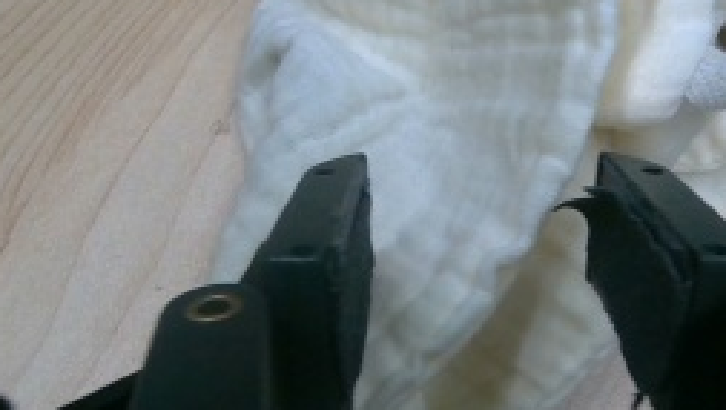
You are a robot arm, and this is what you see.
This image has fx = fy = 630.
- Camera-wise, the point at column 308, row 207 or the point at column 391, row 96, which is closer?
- The point at column 308, row 207
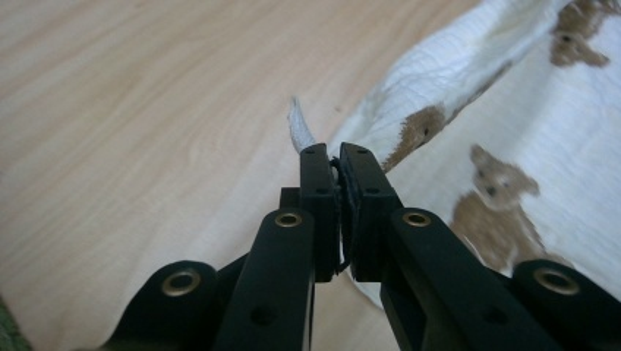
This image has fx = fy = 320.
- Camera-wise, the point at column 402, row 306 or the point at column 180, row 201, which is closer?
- The point at column 402, row 306
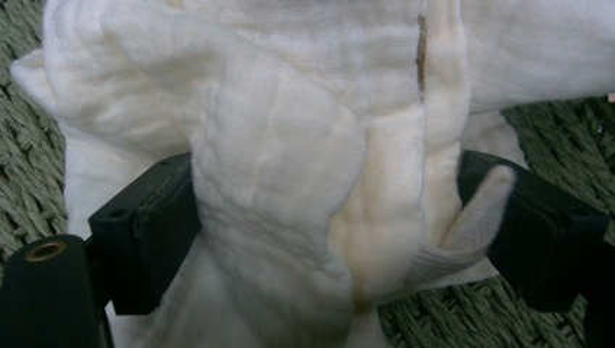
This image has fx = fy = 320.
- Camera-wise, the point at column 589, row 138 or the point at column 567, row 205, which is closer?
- The point at column 567, row 205
